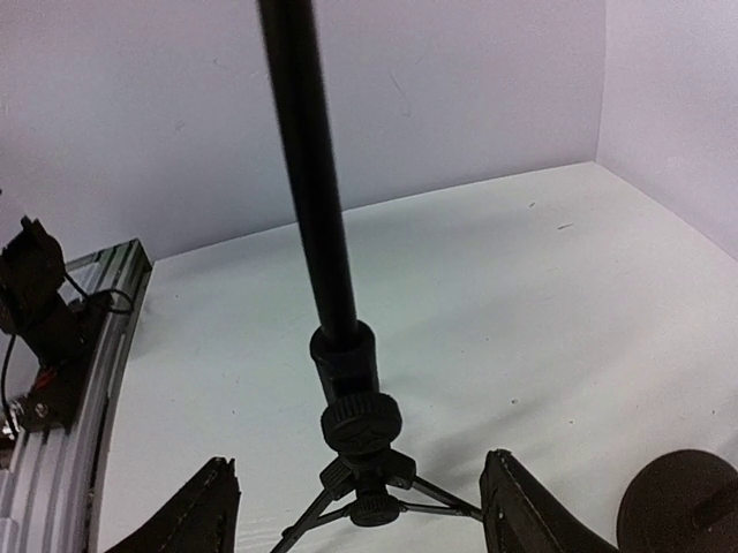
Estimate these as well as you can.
Along where the gripper points, the separation between its tips and the black tripod stand seen at x=362, y=421 is 13 millimeters.
According to the wrist camera, the black tripod stand seen at x=362, y=421 sits relative to the claw's center line at 9 millimeters up.
